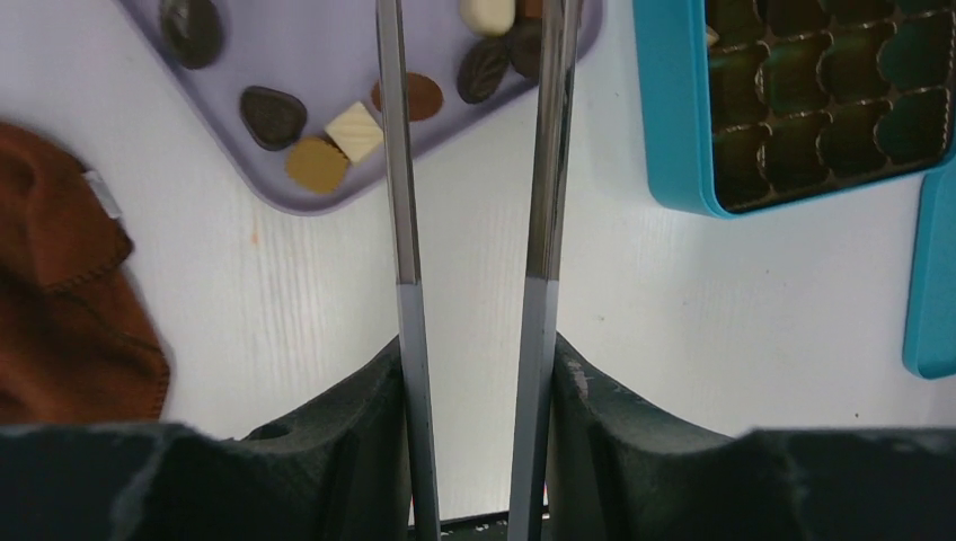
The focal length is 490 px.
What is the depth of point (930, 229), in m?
0.37
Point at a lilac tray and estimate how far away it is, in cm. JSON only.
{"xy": [292, 46], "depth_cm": 24.8}
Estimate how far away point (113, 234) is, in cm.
24.2
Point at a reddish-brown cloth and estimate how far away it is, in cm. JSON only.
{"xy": [56, 282], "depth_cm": 23.1}
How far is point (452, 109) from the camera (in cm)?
27.3
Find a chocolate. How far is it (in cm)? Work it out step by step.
Position in the image: (273, 115)
Edge pixels: (258, 142), (281, 92)
Span in pixels = √((281 − 258)² + (142 − 92)²) = 55 px
Physical span ≈ 2.8 cm
Distance = focal length × physical span / span in pixels = 490 × 2.8 / 55 = 24.9 cm
